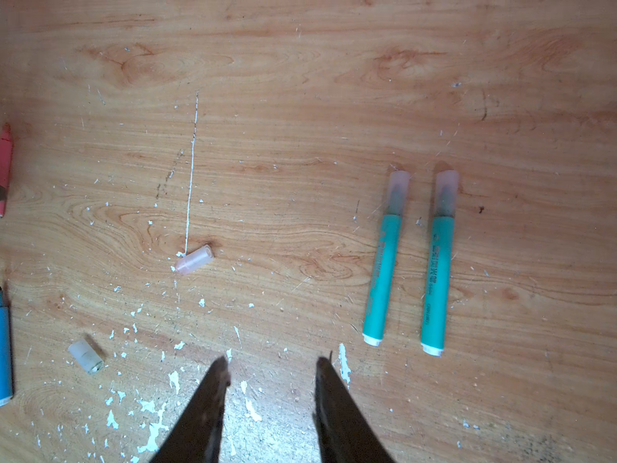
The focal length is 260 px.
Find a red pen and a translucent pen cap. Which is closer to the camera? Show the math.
Red pen: at (2, 158), depth ~ 34.1 cm
Translucent pen cap: at (190, 262), depth ~ 25.0 cm
Comparison: 25.0 < 34.1
Closer: translucent pen cap
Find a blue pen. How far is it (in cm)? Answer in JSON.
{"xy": [2, 394], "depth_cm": 28.2}
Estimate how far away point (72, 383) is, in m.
0.276
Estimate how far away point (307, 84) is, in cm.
26.2
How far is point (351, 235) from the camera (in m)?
0.230
